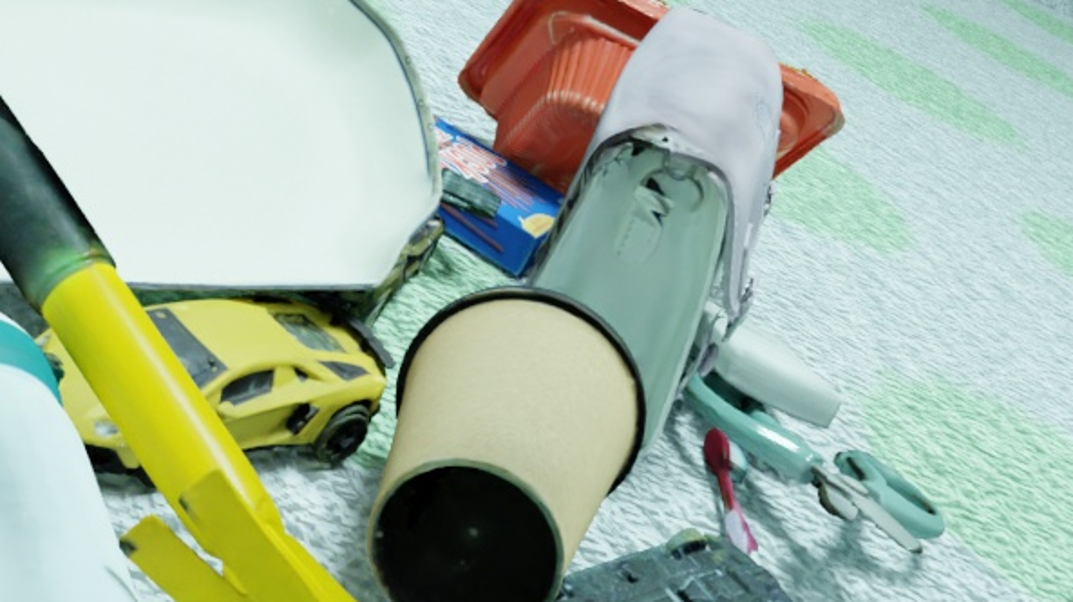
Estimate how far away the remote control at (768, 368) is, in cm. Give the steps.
Edges: (721, 344), (837, 413)
True span across the view ≈ 6.7 cm
Apparent span = √((837 − 721)² + (413 − 344)²) = 135 px
Focal length ≈ 1660 px
Distance = focal length × true span ÷ apparent span = 1660 × 6.7 ÷ 135 = 82.4 cm
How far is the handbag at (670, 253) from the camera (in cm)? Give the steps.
Edges: (690, 10), (644, 443)
True span across the view ≈ 20.0 cm
Apparent span = √((690 − 644)² + (443 − 10)²) = 435 px
Distance = focal length × true span ÷ apparent span = 1660 × 20.0 ÷ 435 = 76.3 cm
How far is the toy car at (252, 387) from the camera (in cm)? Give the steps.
Edges: (58, 389), (386, 368)
True span across the view ≈ 11.6 cm
Apparent span = √((386 − 58)² + (389 − 368)²) = 329 px
Distance = focal length × true span ÷ apparent span = 1660 × 11.6 ÷ 329 = 58.5 cm
